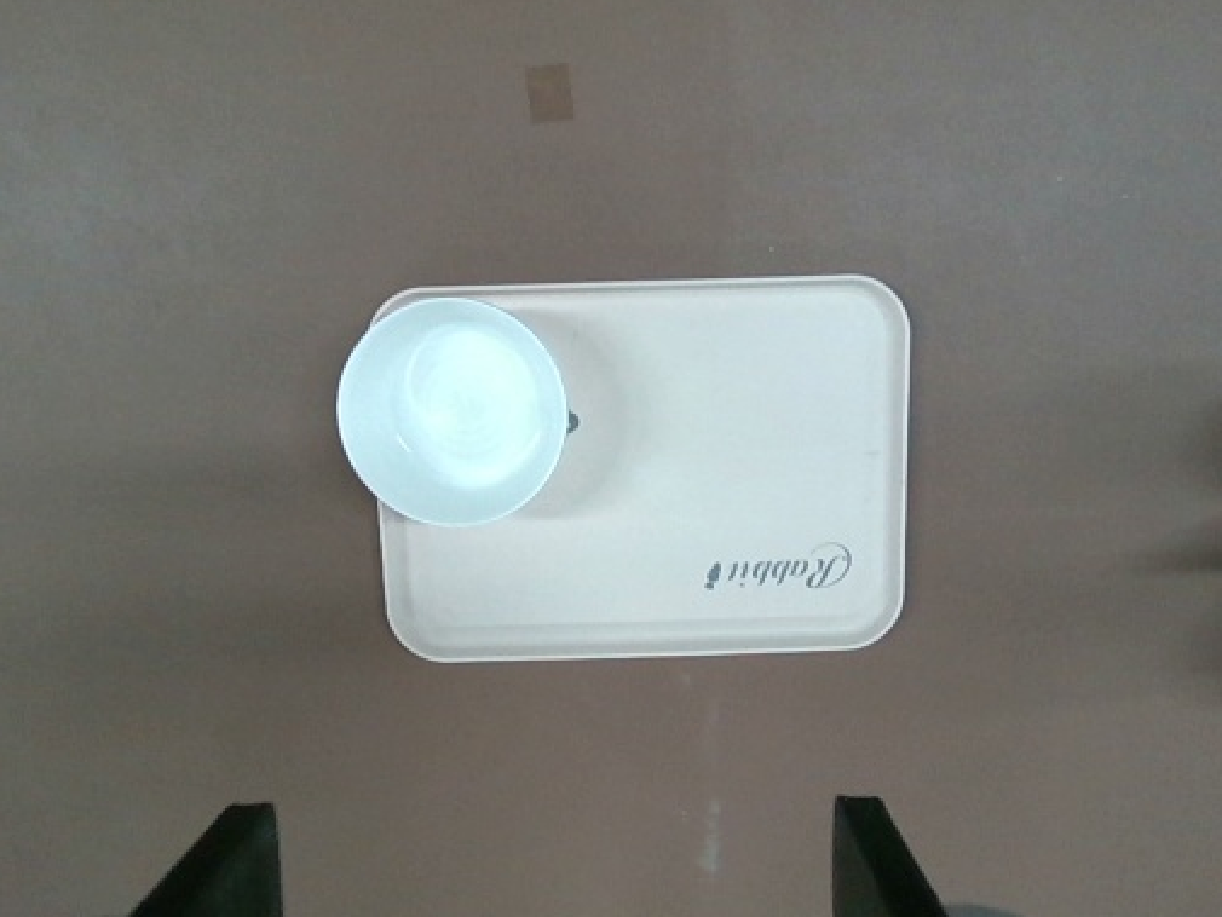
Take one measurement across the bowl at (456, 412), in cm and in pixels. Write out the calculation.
Physical size ~ 12.0 cm
Edge pixels: (452, 298), (452, 526)
Size in pixels = 526 - 298 = 228 px
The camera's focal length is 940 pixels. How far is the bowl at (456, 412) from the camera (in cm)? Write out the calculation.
Distance = focal length * physical size / size in pixels = 940 * 12.0 / 228 = 49.5 cm
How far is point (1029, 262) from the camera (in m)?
0.529
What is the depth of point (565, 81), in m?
0.511
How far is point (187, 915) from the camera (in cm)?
11.7
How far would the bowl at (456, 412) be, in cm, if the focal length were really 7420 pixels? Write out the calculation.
Distance = focal length * physical size / size in pixels = 7420 * 12.0 / 228 = 390.5 cm
